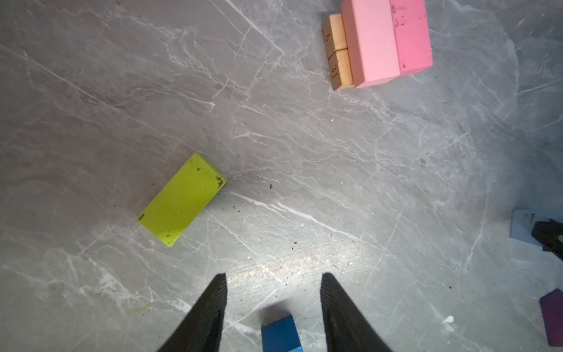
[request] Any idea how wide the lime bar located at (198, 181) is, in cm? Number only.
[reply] 2.9
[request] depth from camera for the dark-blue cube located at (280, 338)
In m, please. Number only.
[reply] 0.160
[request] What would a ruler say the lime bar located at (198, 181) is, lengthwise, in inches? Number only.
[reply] 2.4
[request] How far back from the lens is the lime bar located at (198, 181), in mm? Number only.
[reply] 143
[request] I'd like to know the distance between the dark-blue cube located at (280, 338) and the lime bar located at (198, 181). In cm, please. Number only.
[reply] 13.5
